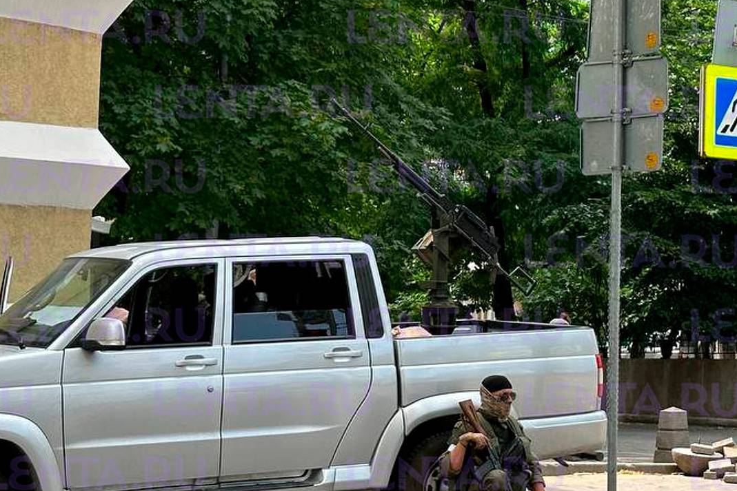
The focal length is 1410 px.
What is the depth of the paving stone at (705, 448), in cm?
1545.3
